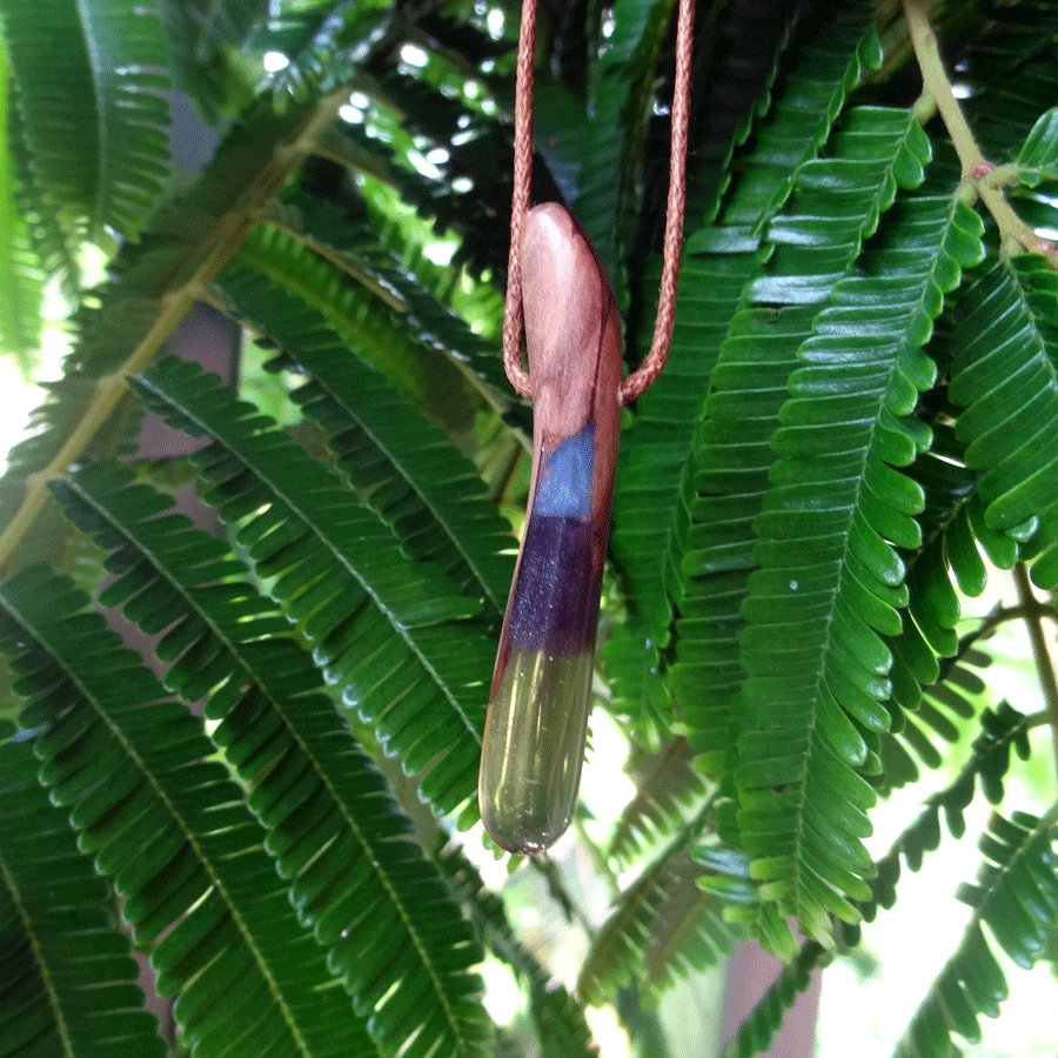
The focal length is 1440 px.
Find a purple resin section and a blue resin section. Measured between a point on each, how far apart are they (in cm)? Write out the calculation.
Purple resin section: pixel (555, 589), depth ≈ 14.3 cm
Blue resin section: pixel (567, 479), depth ≈ 14.5 cm
Offset across the image ≈ 1.1 cm
Depth offset = 14.5 - 14.3 = 0.2 cm
Distance = sqrt(offset across the image^2 + depth offset^2) = sqrt(1.1^2 + 0.2^2) = 1.1 cm
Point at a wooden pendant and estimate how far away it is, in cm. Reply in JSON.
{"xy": [554, 541], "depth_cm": 14.4}
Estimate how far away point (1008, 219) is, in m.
0.17
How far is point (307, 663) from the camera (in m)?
0.21
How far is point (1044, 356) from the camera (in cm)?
16.0
